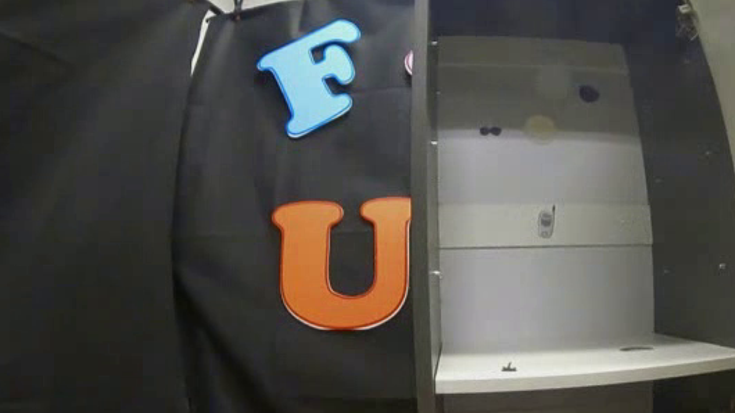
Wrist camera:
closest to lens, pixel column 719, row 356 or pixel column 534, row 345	Pixel column 719, row 356.
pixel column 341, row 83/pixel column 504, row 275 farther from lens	Pixel column 341, row 83.
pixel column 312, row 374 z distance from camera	834 mm.
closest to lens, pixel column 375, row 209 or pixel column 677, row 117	Pixel column 677, row 117.
